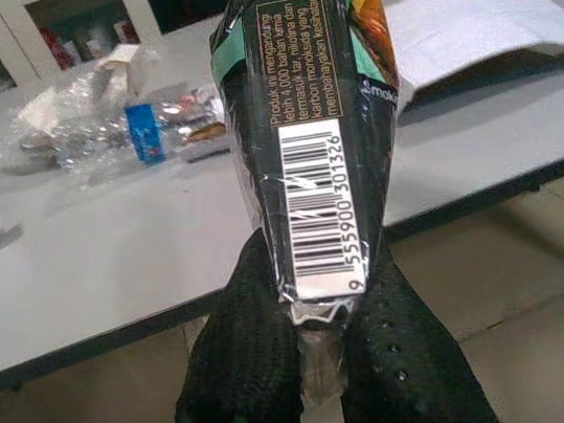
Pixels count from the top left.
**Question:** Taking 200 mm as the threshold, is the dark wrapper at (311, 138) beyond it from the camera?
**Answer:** No.

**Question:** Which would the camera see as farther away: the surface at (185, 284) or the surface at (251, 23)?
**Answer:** The surface at (185, 284).

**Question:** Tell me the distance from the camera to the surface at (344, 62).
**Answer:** 80 mm.

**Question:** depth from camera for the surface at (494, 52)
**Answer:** 270 mm.

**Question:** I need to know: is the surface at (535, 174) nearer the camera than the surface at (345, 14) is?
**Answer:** No.

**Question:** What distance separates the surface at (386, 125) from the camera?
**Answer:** 77 mm.

